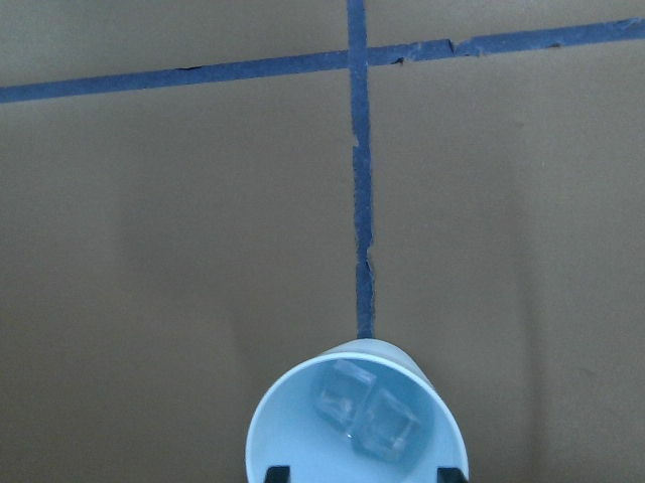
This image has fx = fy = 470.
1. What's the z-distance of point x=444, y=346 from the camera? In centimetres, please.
23.6 cm
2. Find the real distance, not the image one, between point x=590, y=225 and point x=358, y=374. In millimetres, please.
135 mm
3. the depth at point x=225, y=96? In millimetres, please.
260 mm
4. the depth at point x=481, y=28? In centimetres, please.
23.6 cm
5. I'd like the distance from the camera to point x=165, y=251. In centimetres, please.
26.5 cm
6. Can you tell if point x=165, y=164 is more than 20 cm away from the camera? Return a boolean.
true
